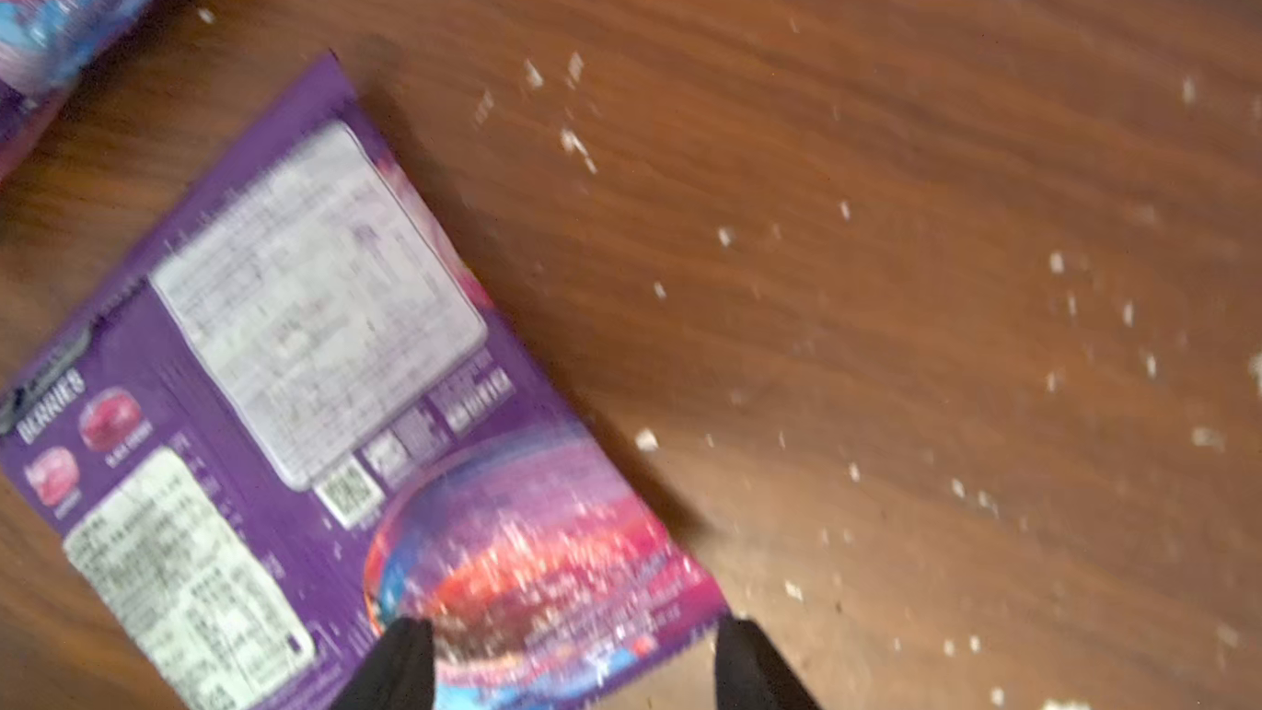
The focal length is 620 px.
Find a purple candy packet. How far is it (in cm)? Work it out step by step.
Position in the image: (297, 451)
Edges: (124, 628), (518, 342)
Span in the image = sqrt((518 - 124)^2 + (628 - 342)^2) = 487 px
True span ≈ 12.0 cm
Distance = focal length * true span / span in the image = 620 * 12.0 / 487 = 15.3 cm
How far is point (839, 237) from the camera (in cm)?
15.4
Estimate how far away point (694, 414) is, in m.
0.16
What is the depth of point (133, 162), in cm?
16.6
